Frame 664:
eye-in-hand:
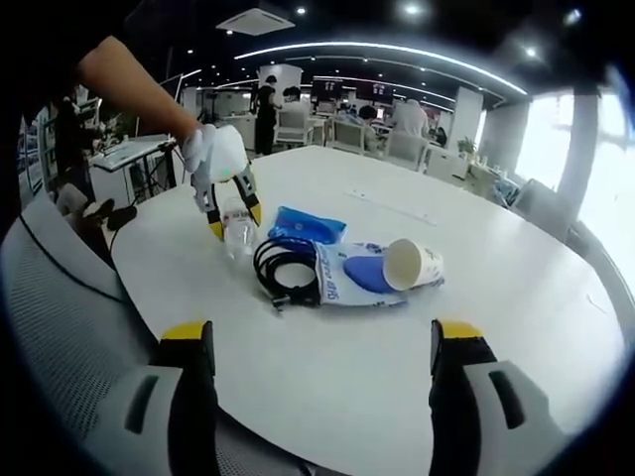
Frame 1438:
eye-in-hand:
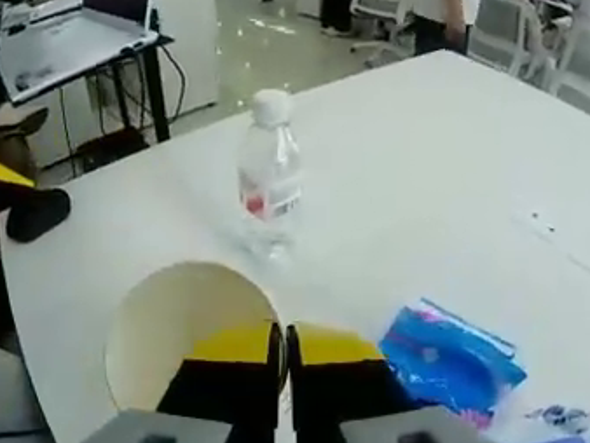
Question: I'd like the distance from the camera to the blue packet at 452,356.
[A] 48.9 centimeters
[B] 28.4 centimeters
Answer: B

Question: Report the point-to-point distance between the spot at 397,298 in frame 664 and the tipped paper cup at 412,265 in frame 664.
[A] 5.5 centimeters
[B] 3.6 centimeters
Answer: A

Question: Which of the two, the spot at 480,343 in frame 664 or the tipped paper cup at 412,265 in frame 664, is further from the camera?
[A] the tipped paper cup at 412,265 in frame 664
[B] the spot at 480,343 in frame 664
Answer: A

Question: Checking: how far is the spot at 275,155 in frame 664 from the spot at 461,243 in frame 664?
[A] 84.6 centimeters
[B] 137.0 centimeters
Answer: A

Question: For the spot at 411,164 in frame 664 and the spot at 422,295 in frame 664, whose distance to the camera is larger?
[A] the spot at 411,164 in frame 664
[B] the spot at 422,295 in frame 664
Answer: A

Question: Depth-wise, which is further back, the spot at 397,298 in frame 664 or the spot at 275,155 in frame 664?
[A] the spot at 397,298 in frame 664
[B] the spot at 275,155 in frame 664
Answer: B

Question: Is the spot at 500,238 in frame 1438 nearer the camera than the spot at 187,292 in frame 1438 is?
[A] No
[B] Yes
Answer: A

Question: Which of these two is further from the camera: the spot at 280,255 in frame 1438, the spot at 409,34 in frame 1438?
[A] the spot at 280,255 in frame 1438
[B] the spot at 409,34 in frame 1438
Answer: B

